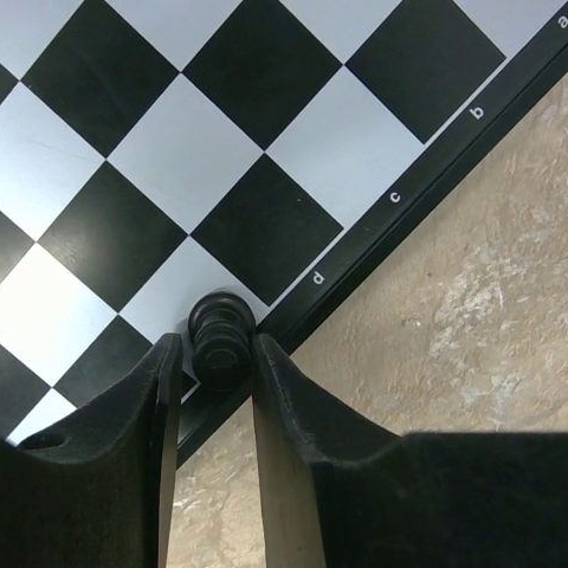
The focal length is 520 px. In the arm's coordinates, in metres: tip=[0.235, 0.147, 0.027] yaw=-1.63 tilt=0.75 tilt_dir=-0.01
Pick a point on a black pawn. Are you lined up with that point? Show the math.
Black pawn: pixel (220, 320)
Going straight down, the gripper lands at: (216, 344)
Gap right in the picture ≈ 0.001 m
Gap up in the picture ≈ 0.009 m
Picture right, in the arm's axes = (cos(yaw), sin(yaw)) = (cos(-1.63), sin(-1.63)) = (-0.059, -0.998)
Picture up, in the arm's axes = (-sin(yaw), cos(yaw)) = (0.998, -0.059)
Move = gap right × picture right + gap up × picture up = 0.001 × (-0.059, -0.998) + 0.009 × (0.998, -0.059) = (0.009, -0.002) m
Target = tip + move = (0.235, 0.147) + (0.009, -0.002) = (0.244, 0.145) m
Distance to move = √(0.009² + (-0.002)²) = 0.009 m
Lined up (within 0.02 m)? 0.009 < 0.02, so yes
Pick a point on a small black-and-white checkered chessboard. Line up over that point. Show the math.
Small black-and-white checkered chessboard: pixel (11, 170)
Going straight down, the gripper lands at: (216, 344)
Gap right in the picture ≈ -0.058 m
Gap up in the picture ≈ 0.050 m
Picture right, in the arm's axes = (cos(yaw), sin(yaw)) = (cos(-1.63), sin(-1.63)) = (-0.059, -0.998)
Picture up, in the arm's axes = (-sin(yaw), cos(yaw)) = (0.998, -0.059)
Move = gap right × picture right + gap up × picture up = -0.058 × (-0.059, -0.998) + 0.050 × (0.998, -0.059) = (0.053, 0.055) m
Target = tip + move = (0.235, 0.147) + (0.053, 0.055) = (0.288, 0.202) m
Distance to move = √(0.053² + 0.055²) = 0.076 m
Lined up already (within 0.02 m)? 0.076 ≥ 0.02, so no
